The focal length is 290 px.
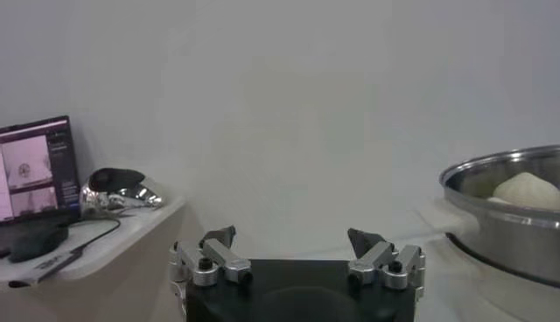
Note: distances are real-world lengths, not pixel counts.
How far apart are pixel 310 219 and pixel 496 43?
0.58 m

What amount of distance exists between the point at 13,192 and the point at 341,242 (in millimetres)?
848

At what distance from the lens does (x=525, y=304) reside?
0.28 metres

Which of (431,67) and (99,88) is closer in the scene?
(431,67)

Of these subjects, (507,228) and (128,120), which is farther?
(128,120)

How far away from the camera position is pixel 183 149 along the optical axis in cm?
72.4

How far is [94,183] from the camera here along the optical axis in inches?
26.28

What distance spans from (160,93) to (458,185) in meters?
0.67

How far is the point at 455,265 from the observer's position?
337mm

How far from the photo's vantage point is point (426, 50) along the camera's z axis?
0.65 metres

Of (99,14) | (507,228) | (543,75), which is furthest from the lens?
(99,14)

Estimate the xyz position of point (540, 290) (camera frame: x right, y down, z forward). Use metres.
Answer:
(0.240, 0.115, 0.265)

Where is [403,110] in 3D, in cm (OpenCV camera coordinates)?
(28.8, -12.8, 67.0)

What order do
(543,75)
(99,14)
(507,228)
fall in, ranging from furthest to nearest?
(99,14)
(543,75)
(507,228)

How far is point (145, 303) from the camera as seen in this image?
788 millimetres

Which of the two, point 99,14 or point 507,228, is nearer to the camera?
point 507,228

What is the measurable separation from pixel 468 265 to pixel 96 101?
0.84 meters

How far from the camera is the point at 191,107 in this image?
2.329 feet

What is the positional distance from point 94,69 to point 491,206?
2.816 ft

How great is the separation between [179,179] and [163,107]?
186mm

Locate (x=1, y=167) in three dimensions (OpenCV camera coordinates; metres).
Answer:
(-0.720, 0.005, 0.739)

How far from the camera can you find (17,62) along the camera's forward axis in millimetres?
742

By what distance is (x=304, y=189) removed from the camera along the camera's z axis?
709 millimetres
